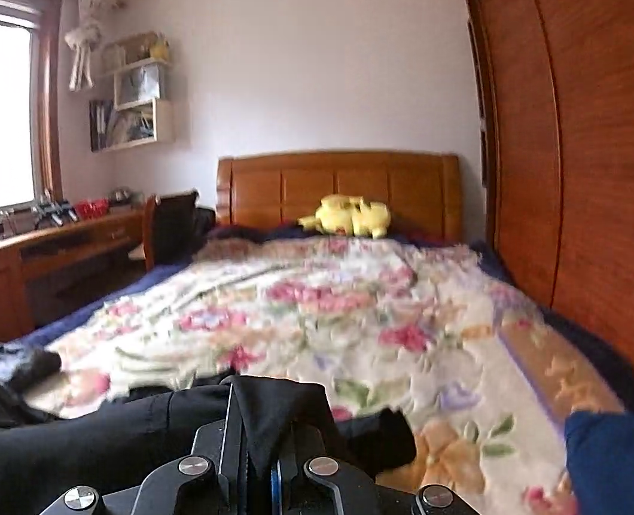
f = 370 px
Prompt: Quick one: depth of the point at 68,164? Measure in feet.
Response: Around 6.1 feet.

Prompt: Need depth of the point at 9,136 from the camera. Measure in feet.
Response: Around 4.8 feet.

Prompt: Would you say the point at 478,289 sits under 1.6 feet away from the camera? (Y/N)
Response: N.

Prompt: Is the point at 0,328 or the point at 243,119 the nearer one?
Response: The point at 0,328.

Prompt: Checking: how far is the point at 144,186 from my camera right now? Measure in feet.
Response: Around 7.5 feet.

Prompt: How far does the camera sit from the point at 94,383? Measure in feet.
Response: Around 2.1 feet.

